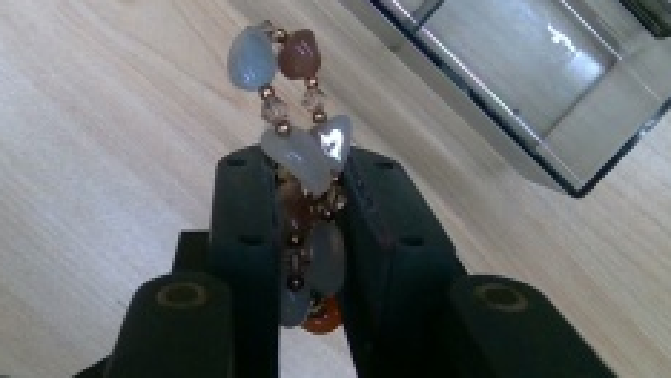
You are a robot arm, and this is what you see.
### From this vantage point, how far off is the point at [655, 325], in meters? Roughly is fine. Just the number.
0.23

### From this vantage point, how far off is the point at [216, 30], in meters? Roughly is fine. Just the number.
0.20

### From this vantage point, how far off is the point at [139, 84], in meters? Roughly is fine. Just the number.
0.20

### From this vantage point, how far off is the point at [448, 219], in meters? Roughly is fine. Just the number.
0.22

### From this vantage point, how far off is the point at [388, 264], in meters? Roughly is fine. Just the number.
0.08

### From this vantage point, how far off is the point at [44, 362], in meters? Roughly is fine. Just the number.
0.21

